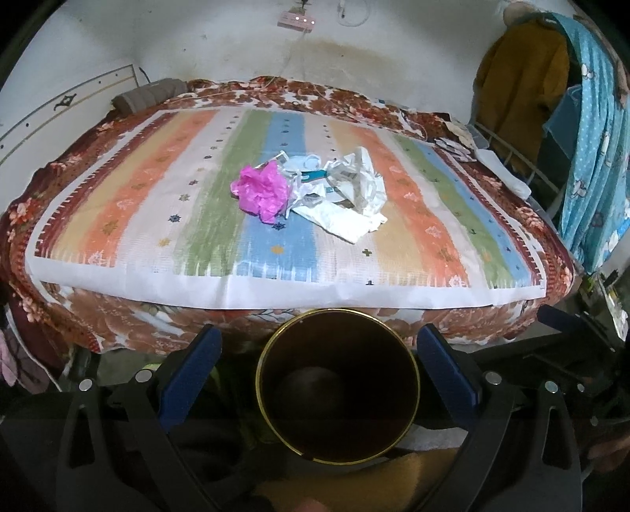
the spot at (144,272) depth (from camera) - 29.7cm
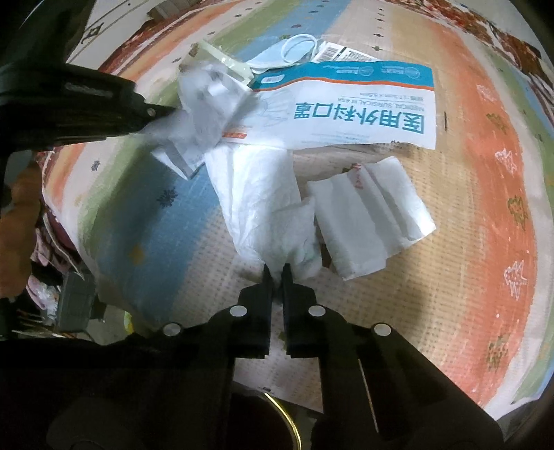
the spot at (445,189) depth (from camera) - 12.7cm
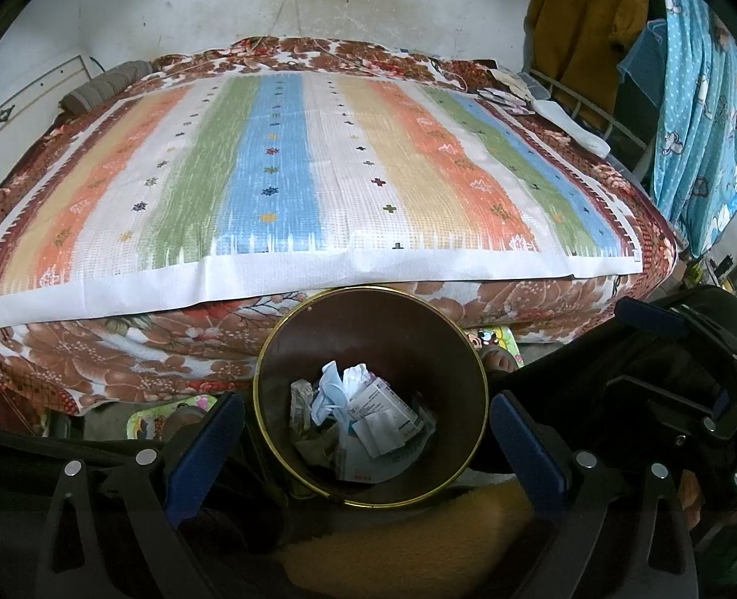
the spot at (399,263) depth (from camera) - 34.9cm
